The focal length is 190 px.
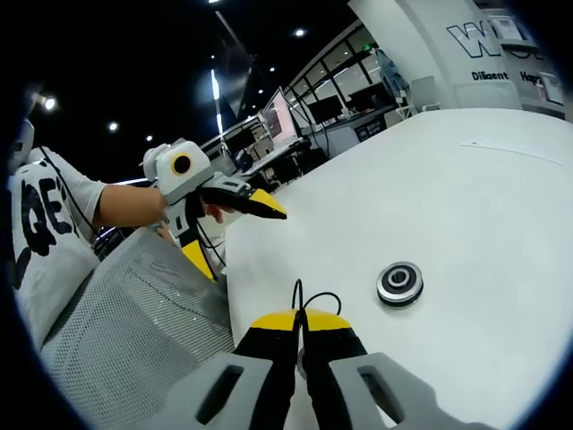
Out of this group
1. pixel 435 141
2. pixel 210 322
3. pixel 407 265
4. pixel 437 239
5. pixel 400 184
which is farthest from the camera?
pixel 435 141

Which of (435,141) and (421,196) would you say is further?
(435,141)

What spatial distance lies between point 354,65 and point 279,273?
3942mm

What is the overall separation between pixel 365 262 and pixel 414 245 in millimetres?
59

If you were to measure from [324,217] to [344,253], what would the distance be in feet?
0.38

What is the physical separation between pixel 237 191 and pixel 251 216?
0.35 meters

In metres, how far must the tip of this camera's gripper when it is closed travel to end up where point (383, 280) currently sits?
0.08

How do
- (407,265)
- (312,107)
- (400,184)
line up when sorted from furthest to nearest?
(312,107), (400,184), (407,265)

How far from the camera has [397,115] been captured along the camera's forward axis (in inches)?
69.15

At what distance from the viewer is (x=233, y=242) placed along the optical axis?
45.0cm

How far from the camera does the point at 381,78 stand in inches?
65.78

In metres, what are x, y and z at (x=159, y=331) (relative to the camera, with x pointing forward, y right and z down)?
(0.149, -0.156, 0.130)

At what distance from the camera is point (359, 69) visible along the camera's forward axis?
2.55 m

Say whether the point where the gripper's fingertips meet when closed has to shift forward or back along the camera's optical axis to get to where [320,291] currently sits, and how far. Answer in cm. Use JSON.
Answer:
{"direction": "forward", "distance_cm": 7.1}

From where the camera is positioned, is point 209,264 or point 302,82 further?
point 302,82

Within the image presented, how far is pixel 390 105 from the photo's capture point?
1.76 m

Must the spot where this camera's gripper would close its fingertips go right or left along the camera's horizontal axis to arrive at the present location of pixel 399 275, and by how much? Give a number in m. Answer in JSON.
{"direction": "right", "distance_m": 0.087}

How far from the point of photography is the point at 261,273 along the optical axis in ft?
0.92

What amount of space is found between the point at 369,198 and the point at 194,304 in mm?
329

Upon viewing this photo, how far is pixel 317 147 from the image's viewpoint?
7.940 feet

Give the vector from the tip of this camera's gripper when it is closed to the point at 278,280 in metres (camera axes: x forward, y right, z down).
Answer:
(0.122, -0.025, 0.021)

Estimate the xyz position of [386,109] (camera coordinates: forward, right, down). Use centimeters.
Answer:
(172.3, 105.3, -126.1)

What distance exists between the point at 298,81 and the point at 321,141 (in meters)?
2.93

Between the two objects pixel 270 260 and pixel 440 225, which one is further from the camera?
pixel 270 260

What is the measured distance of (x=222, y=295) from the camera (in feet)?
0.94

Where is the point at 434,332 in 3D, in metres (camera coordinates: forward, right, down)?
(0.094, 0.106, 0.085)

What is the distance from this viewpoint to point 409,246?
0.18 m
